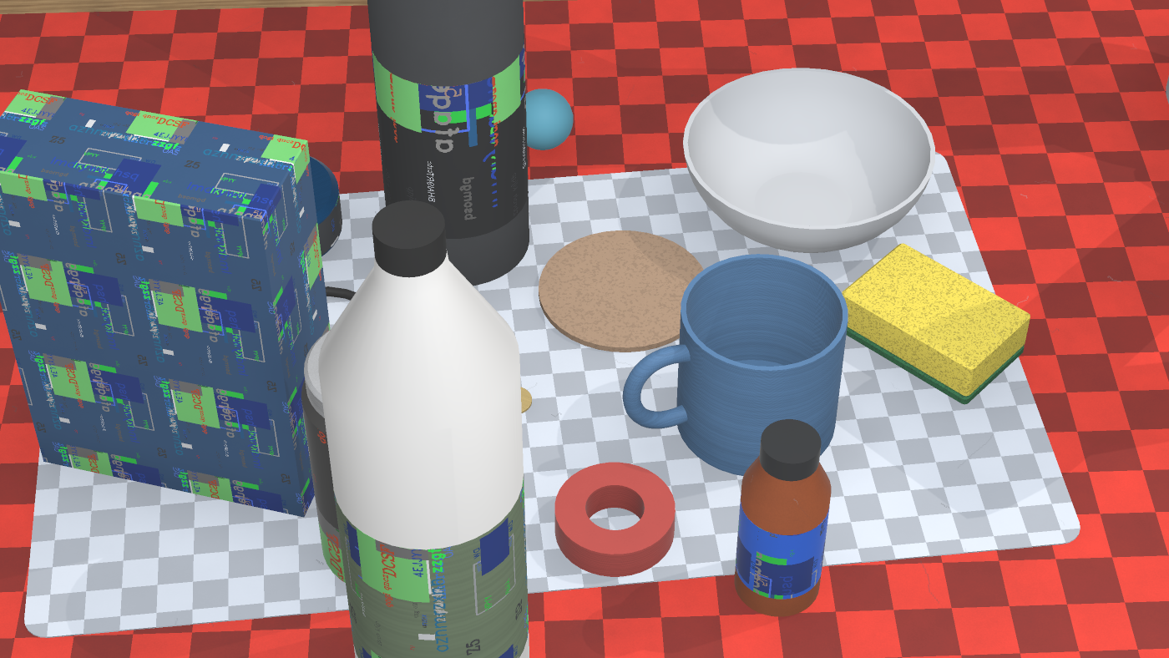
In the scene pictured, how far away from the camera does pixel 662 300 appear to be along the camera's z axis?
127.9 cm

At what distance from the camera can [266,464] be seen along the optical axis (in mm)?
1138

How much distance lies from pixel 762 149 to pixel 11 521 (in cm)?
52.6

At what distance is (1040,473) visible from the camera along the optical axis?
1185 millimetres

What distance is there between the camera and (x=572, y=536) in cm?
112.8

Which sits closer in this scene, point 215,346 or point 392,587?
point 392,587

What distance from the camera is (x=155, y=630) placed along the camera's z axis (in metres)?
1.11

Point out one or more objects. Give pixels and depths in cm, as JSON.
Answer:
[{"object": "ball", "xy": [547, 118], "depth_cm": 135.9}]

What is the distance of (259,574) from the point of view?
1134mm

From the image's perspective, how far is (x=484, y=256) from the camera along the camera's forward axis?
4.203 ft

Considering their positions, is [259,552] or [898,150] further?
[898,150]

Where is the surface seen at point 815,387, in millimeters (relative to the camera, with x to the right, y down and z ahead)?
(125, 31, 1144)

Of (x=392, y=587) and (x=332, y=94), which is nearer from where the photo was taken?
(x=392, y=587)

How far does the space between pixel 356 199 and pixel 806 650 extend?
0.44 m

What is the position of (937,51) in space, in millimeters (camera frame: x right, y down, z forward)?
(244, -192, 1463)

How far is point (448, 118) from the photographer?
47.27 inches

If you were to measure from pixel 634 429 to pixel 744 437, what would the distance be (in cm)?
7.6

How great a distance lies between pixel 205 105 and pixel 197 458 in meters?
0.35
